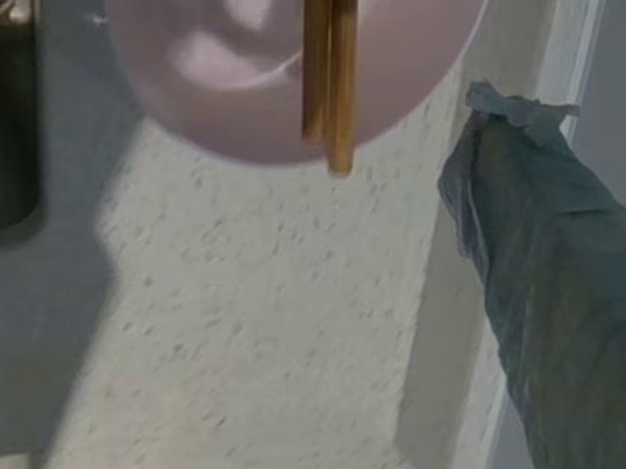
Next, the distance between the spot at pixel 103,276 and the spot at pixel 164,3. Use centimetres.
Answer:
approx. 10.7cm
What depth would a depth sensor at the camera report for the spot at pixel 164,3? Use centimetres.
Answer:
approx. 27.3cm
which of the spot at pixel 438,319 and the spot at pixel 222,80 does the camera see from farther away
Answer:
the spot at pixel 438,319
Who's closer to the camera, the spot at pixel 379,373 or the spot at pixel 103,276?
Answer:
the spot at pixel 103,276
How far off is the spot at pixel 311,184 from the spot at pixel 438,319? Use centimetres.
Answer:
approx. 8.3cm
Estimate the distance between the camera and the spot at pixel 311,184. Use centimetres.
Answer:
approx. 33.9cm
